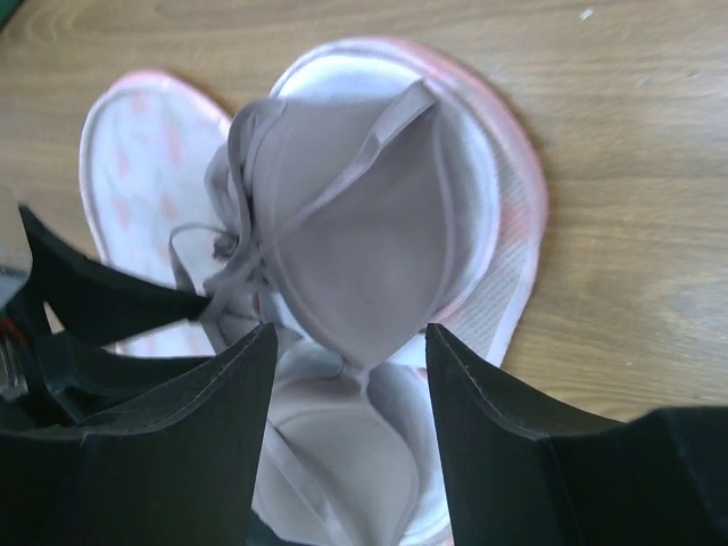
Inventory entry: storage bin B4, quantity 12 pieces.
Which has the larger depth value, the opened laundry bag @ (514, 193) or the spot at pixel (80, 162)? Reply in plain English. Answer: The spot at pixel (80, 162) is further.
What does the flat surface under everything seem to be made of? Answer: It seems to be made of wood, or something with a wood-grain finish.
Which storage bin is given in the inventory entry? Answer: The storage bin is B4.
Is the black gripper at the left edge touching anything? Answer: Yes, it appears to be touching a grey fabric strap.
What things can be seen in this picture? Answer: There is a grey bra-like garment with straps, a white mesh item with pink edging and patches, black gripper parts, and a brown wood-grain surface.
